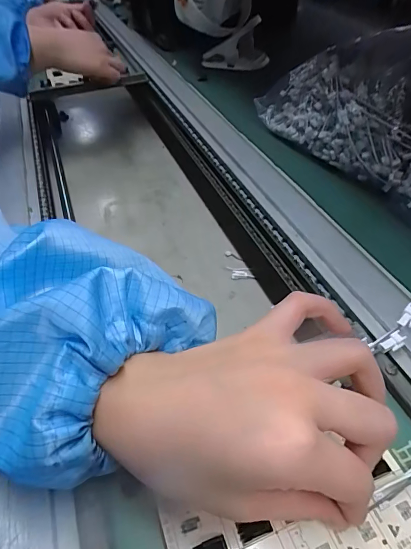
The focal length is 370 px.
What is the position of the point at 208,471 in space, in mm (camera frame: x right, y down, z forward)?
(1, 78, 146)

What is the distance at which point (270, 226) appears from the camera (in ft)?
1.18

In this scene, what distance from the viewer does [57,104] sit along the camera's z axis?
3.048 ft

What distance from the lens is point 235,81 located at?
2.216 ft

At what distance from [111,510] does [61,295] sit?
122 mm

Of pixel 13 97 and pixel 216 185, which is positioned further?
pixel 13 97

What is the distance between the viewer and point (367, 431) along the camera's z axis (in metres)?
0.16

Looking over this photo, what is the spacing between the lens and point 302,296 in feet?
0.64

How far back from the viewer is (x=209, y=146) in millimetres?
471

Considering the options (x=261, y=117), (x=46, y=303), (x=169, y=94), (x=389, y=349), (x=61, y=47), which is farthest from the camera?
(x=169, y=94)

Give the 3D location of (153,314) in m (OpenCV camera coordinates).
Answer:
(-0.026, 0.020, 0.185)

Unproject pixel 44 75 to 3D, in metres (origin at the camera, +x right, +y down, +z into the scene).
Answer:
(-0.275, -0.339, 0.626)

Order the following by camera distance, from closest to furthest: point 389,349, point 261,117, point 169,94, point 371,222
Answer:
point 389,349 < point 371,222 < point 261,117 < point 169,94

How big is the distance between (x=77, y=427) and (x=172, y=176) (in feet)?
1.66

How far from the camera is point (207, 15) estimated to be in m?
0.59

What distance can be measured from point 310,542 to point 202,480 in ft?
0.27

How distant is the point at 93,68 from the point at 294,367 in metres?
0.60

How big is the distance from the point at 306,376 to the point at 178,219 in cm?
43.6

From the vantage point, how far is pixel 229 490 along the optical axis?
14.8 cm

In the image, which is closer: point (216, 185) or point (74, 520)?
point (74, 520)

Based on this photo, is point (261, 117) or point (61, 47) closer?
point (261, 117)

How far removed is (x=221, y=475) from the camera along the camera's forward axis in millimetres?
145

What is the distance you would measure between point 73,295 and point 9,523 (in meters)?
0.13
